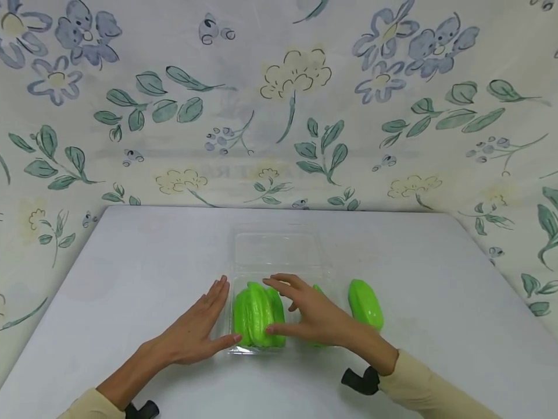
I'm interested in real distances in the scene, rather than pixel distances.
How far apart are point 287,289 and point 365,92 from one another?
444mm

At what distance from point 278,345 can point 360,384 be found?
141mm

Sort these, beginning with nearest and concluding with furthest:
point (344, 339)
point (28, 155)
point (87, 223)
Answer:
point (344, 339)
point (28, 155)
point (87, 223)

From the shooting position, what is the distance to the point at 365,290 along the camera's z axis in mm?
570

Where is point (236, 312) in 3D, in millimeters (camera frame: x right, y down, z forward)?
(-79, 215, 511)

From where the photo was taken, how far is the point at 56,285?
0.539 m

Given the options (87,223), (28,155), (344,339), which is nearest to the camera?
(344,339)

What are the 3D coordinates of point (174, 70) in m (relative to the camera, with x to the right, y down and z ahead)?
(-0.191, -0.283, 0.490)

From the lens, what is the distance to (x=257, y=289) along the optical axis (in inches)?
19.65

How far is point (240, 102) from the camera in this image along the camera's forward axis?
1.812 ft

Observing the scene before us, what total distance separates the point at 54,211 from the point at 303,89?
1.908 feet

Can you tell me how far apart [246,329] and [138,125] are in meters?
0.502

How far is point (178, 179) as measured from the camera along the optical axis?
0.685 m

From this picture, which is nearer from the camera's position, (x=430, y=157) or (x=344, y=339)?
(x=344, y=339)

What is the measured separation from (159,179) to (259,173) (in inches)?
10.17

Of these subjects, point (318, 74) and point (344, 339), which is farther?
point (318, 74)

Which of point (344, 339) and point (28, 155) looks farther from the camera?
point (28, 155)

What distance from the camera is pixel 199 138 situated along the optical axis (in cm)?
60.3

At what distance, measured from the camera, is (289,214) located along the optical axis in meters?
0.786

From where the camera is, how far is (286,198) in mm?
772

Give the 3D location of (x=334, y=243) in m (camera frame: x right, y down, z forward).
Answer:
(0.137, 0.096, 0.712)

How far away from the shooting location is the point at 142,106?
1.758 feet

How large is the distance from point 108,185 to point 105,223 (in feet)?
0.367
